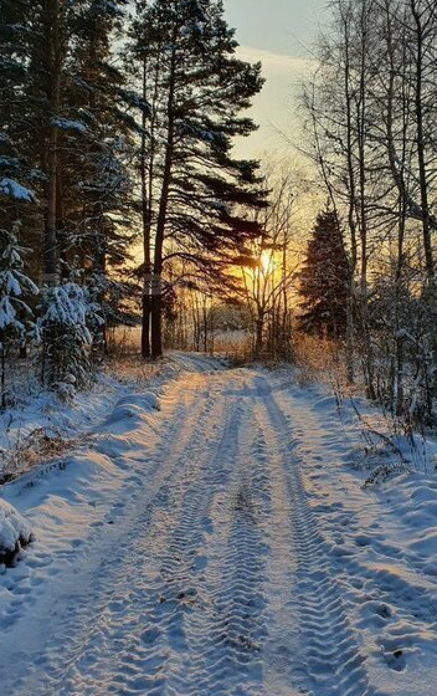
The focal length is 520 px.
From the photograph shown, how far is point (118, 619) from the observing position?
12.6 feet

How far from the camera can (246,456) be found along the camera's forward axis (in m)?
8.01

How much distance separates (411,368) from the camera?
41.0ft

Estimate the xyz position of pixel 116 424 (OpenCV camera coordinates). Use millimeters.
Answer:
(-1861, 1387, 9642)

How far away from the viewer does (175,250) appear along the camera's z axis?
23.3m

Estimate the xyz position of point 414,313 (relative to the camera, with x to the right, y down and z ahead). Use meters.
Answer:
(3.85, -0.67, 10.13)

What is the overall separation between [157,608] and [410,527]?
2650 millimetres

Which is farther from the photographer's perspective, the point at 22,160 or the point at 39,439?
the point at 22,160

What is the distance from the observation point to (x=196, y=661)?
11.0 feet

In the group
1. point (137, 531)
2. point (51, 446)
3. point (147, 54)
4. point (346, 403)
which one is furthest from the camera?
point (147, 54)

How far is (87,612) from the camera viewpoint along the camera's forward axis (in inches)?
155

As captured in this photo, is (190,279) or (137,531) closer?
(137,531)

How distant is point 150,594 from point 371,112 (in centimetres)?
1231

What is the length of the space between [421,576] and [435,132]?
9.19 m

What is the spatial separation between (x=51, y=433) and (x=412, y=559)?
6687 millimetres

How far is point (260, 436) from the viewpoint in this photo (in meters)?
9.29

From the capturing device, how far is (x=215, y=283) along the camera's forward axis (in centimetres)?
2292

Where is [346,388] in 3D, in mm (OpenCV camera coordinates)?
(3381, 1056, 13639)

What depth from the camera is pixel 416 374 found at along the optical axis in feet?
29.8

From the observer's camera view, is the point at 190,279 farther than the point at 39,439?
Yes

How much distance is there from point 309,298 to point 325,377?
57.6 ft

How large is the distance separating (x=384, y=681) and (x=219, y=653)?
3.37 ft

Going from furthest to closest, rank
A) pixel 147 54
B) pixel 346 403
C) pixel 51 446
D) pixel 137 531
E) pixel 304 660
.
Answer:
pixel 147 54 > pixel 346 403 > pixel 51 446 > pixel 137 531 > pixel 304 660
